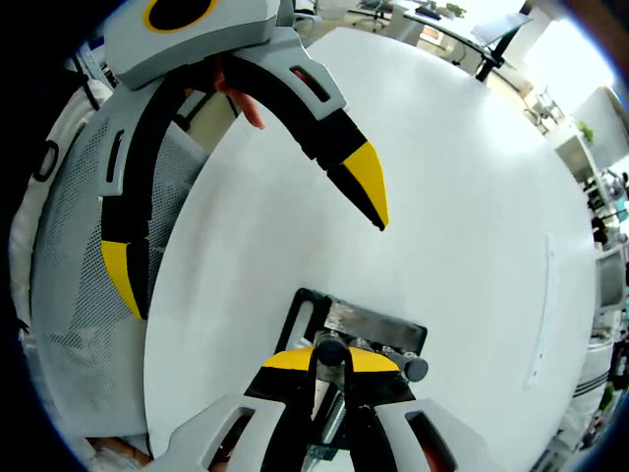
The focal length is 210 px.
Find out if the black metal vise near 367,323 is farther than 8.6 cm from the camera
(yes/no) yes
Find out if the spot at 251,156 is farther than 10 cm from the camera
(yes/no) yes
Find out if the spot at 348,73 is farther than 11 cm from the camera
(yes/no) yes
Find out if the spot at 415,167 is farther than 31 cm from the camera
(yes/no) no
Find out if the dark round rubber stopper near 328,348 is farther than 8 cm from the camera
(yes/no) yes
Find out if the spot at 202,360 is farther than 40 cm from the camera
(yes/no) no
